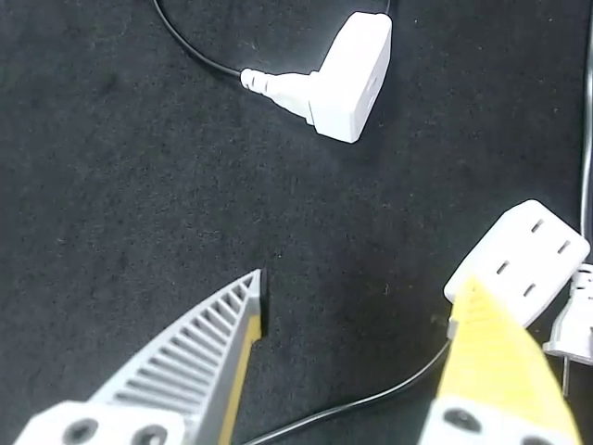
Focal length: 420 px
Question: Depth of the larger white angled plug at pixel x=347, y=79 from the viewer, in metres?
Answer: Roughly 0.170 metres from the viewpoint.

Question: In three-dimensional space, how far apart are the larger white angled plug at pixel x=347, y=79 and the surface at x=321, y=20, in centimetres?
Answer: roughly 5.9 centimetres

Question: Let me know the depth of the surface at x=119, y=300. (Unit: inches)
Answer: About 7.1 inches from the camera.

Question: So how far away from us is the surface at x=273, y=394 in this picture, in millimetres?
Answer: Close to 167 millimetres.

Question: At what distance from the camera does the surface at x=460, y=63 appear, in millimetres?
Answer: It's about 201 millimetres away.

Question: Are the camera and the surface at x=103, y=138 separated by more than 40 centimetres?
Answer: No

